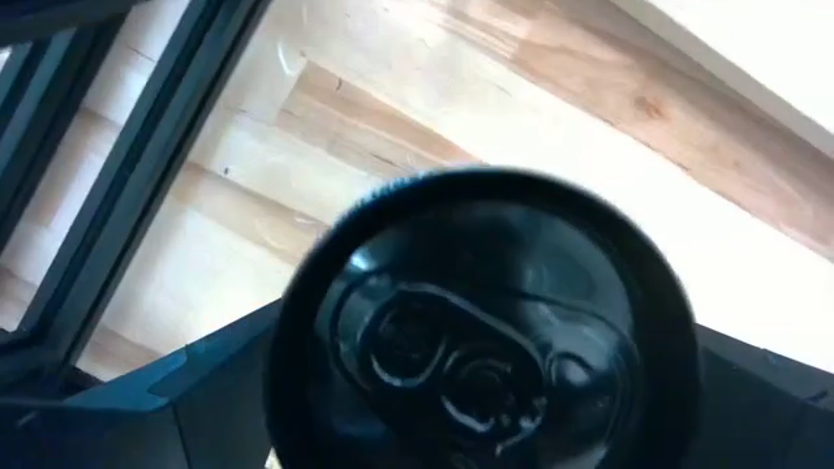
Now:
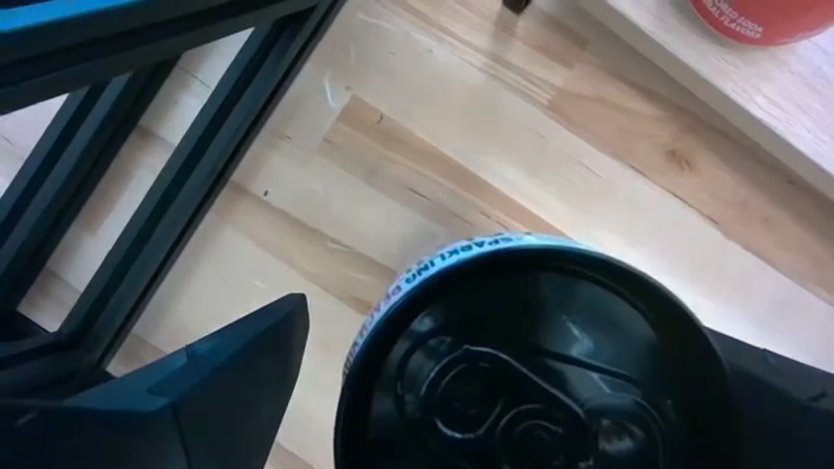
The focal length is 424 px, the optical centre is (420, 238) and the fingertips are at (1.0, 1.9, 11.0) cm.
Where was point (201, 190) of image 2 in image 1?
[156, 171]
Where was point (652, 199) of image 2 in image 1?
[621, 147]
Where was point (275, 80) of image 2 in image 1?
[224, 49]
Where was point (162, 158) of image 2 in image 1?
[110, 139]
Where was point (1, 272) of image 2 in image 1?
out of view
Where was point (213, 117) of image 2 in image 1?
[160, 92]
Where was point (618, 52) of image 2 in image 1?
out of view
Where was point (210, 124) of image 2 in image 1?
[158, 99]
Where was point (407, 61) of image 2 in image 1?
[363, 22]
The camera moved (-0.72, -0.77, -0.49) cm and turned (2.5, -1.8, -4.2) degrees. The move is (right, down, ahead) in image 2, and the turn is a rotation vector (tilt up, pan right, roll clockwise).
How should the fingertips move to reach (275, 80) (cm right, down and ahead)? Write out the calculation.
Same point in image 1: (224, 49)
Lens distortion: small
Without the rotation = (224, 49) rotated by (-2.5, 1.8, 4.2) degrees = (257, 60)
Parallax in y = 60 - 80 = -20 px
Pixels from centre = 60 - 238 = -178 px
Depth = (focal length · move down - pixels from centre · move ahead) / parallax = (424 · (-0.77) - (-178) · (-0.49)) / (-20) = (-326.48 - 87.22) / (-20) = -413.7 / (-20) = 20.7 cm
Right of the camera = (x - centre x) · depth / focal length = (275 - 420) · 20.7 / 424 = -7.1 cm
Down from the camera = (y - centre y) · depth / focal length = (80 - 238) · 20.7 / 424 = -7.7 cm
From the fingertips = (right, down, depth) - fingertips = (-7.1, -7.7, 20.7) - (1.0, 1.9, 11.0) = (-8.1, -9.6, 9.7) cm
Between the fingers? no
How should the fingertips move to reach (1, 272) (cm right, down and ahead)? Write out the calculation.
Same point in image 1: out of view, so can't triangulate
Estimated depth ≈ 19.7 cm
Right of the camera ≈ -19.7 cm
Down from the camera ≈ 1.6 cm
From the fingertips = (right, down, depth) - fingertips = (-19.7, 1.6, 19.7) - (1.0, 1.9, 11.0) = (-20.7, -0.3, 8.7) cm
Between the fingers? no
